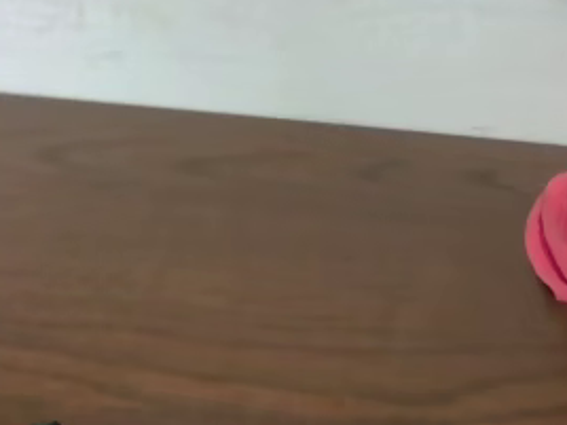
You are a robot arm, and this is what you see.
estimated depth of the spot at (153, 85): 62.7 centimetres
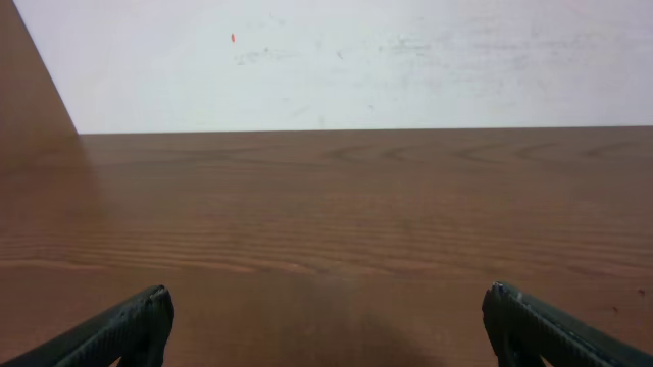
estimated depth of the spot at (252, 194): 44.9 centimetres
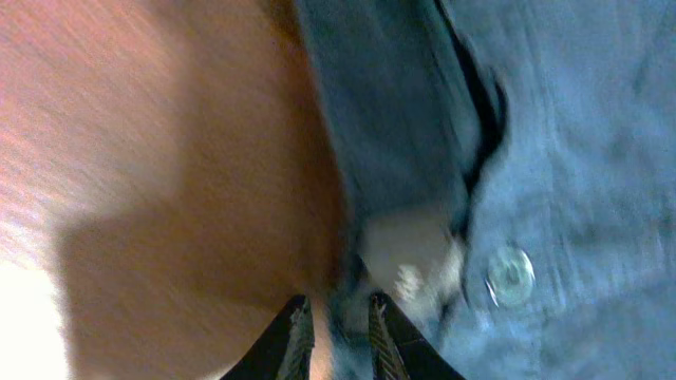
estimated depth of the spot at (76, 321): 7.8 centimetres
